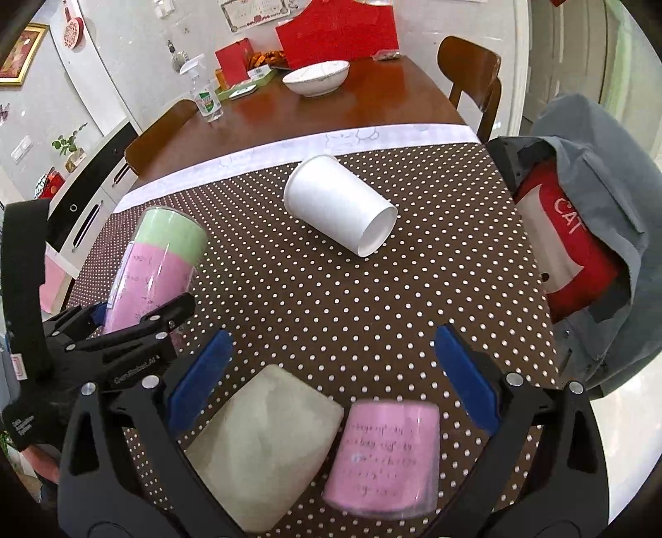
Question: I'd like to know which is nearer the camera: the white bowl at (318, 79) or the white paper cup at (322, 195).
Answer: Of the white bowl at (318, 79) and the white paper cup at (322, 195), the one in front from the camera's view is the white paper cup.

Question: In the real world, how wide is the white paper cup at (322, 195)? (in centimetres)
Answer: The white paper cup at (322, 195) has a width of 5.8cm.

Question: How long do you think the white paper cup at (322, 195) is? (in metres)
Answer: The longest side of the white paper cup at (322, 195) is approximately 0.106m.

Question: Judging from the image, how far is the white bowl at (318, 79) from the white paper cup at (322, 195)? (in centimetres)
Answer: Going straight from the white bowl at (318, 79) to the white paper cup at (322, 195) covers 41.9cm.

